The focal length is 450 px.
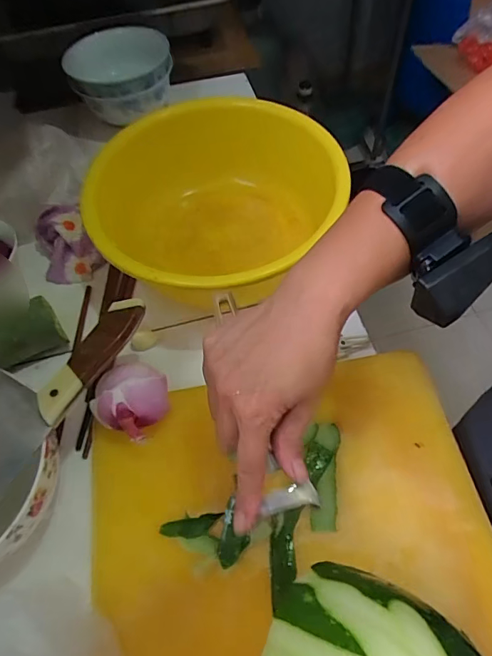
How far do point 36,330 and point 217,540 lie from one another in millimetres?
269

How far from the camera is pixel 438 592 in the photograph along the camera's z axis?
0.35 meters

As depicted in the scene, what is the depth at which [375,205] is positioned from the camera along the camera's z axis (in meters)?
0.29

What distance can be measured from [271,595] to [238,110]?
0.52m

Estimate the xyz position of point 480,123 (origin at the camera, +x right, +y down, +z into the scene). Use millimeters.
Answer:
(145, -127, 281)

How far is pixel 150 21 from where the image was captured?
68.8 cm

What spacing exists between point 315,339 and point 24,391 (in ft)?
0.84

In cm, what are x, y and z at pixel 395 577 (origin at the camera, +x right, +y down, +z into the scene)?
(11.7, 19.5, 35.4)

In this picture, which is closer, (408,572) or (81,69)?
(408,572)

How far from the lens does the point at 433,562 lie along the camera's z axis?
35.6cm

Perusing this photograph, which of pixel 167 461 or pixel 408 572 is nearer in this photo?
pixel 408 572

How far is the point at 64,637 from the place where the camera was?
328 mm

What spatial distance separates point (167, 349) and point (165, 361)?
0.02 m

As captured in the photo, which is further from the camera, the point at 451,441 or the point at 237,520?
the point at 451,441

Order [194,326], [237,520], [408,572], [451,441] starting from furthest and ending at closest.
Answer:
[194,326], [451,441], [408,572], [237,520]

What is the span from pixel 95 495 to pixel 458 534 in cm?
31.2

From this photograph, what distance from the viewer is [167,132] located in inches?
21.72

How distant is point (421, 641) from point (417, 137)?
0.961 ft

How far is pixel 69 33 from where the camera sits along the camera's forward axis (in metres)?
0.69

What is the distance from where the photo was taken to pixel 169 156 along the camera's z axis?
56.5 centimetres

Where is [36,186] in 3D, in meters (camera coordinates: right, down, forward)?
(-0.255, -0.172, 0.551)

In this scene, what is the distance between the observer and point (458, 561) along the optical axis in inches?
13.98

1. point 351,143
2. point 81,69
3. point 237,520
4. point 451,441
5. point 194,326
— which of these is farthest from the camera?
point 351,143
